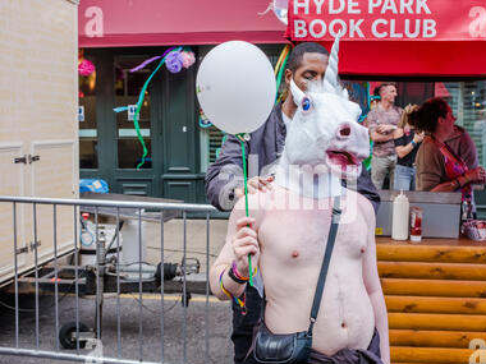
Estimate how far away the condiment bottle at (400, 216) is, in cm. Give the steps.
Opposite edges: (401, 191), (399, 241)
True size: about 37.3 cm
Size in the image = sqrt((401 - 399)^2 + (241 - 191)^2) = 50 px
Focal length: about 590 px
Distance from the camera = focal length * true size / size in the image = 590 * 37.3 / 50 = 440.1 cm
